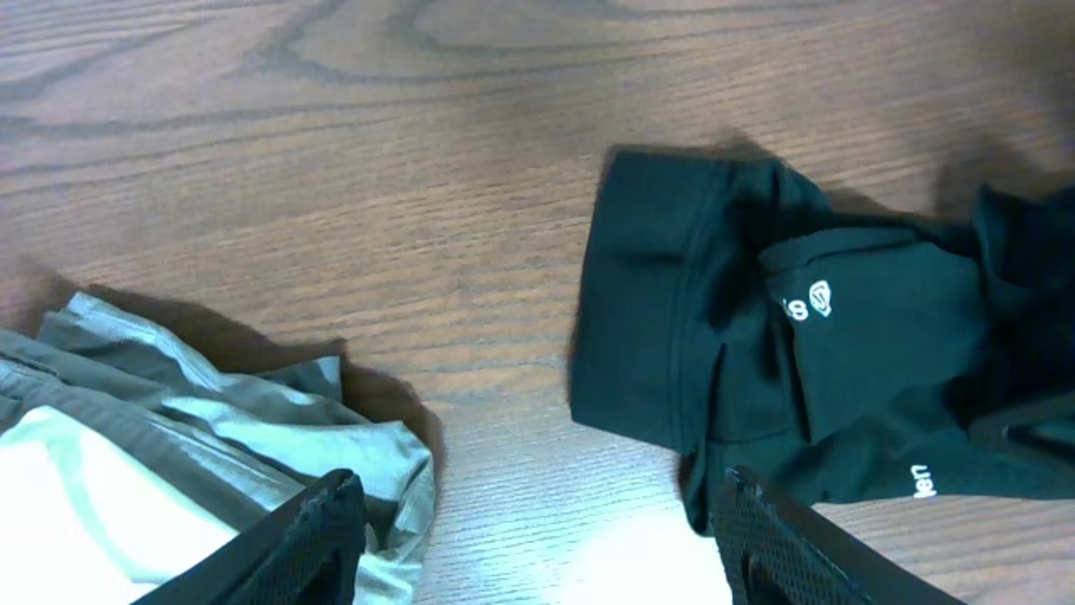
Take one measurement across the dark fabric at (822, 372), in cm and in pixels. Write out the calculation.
True span ≈ 17.8 cm
Edges: (822, 192), (822, 499)
Span in pixels = 499 − 192 = 307 px
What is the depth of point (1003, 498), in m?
0.33
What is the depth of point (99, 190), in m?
0.36
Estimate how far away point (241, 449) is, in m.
0.29
